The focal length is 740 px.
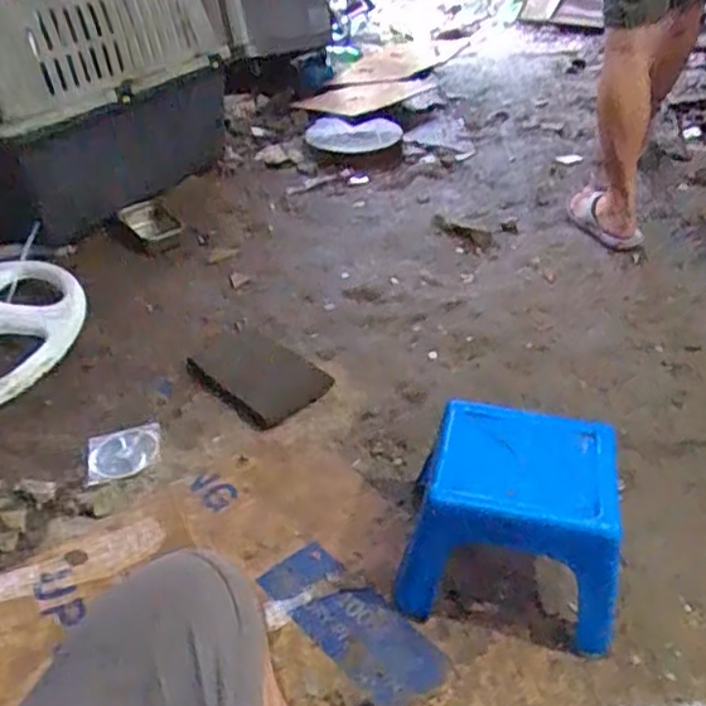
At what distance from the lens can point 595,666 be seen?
970 millimetres

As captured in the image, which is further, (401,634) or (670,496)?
(670,496)

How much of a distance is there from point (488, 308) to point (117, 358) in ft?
2.582

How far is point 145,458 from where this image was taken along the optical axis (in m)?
1.276

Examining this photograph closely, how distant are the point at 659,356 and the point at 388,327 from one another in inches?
21.87

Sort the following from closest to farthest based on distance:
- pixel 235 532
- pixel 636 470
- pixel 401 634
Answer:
pixel 401 634 → pixel 235 532 → pixel 636 470

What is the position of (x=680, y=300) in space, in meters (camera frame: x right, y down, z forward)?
(0.739, -0.118, 1.665)

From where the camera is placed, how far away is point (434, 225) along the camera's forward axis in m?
1.923

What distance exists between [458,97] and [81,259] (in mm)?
1674

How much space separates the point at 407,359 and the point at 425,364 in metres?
0.037

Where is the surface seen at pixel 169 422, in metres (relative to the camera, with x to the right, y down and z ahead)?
(-0.336, 0.128, 1.350)

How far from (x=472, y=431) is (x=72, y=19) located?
52.61 inches

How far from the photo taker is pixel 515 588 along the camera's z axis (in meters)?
1.075

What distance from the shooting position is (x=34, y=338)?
1.395 m

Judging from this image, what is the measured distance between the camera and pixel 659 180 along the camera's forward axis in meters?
2.056

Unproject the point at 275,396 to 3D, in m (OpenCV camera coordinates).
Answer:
(-0.143, 0.080, 1.363)

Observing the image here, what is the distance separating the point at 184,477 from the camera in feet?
4.027

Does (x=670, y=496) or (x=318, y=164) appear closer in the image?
(x=670, y=496)

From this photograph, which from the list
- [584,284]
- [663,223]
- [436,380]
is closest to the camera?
[436,380]

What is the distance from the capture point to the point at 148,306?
1.641m

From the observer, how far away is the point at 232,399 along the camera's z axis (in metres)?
1.344

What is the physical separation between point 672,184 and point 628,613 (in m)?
1.409

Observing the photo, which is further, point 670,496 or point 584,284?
point 584,284
